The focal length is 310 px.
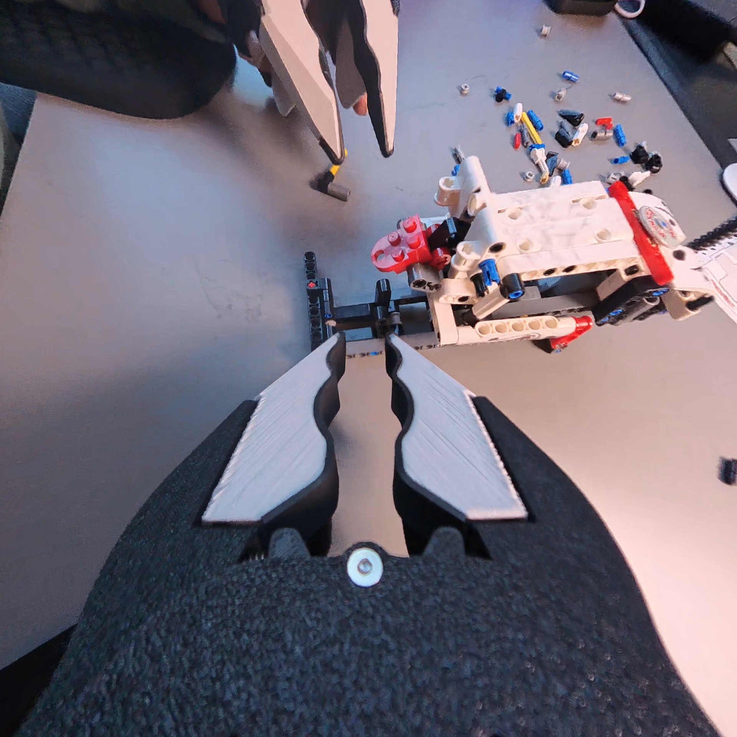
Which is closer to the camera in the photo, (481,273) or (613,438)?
(481,273)

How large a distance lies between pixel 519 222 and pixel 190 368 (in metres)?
0.182

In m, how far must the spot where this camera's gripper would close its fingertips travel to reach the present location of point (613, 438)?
0.164

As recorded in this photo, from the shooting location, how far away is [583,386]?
19.9 cm

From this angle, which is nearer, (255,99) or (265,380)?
(265,380)

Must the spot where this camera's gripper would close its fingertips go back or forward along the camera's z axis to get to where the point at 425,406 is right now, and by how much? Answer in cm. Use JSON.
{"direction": "back", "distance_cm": 6.0}

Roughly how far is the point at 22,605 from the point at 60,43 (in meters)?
0.360

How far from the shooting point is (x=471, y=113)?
280mm

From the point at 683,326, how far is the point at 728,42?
1.335 feet

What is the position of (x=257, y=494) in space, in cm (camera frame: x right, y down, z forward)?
(-2.4, 2.7, 6.7)

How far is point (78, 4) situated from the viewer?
22.9 centimetres

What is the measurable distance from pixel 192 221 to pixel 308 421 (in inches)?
7.81

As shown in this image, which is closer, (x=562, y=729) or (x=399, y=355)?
(x=562, y=729)

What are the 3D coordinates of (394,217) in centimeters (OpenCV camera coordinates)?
(1.9, -11.2, 23.1)

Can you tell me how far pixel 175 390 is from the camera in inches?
6.78

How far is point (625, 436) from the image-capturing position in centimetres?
19.0

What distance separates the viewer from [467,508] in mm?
65

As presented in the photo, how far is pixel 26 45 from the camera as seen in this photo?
222mm

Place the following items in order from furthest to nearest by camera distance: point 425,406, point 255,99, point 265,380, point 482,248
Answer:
point 255,99
point 265,380
point 482,248
point 425,406

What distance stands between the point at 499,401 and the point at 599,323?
0.066 meters

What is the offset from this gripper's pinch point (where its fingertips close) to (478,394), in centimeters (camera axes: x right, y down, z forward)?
(6.8, 3.0, 3.7)

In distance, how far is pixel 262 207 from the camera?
22.1 centimetres

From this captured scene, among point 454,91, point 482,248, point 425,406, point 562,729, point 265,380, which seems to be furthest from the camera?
point 454,91

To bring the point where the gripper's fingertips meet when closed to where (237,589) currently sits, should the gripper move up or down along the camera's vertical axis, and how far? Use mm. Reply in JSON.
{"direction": "down", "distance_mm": 49}

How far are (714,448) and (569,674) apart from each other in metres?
0.243

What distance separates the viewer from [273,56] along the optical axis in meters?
0.154

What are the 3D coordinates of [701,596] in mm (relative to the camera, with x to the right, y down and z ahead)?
(175, 120, 163)
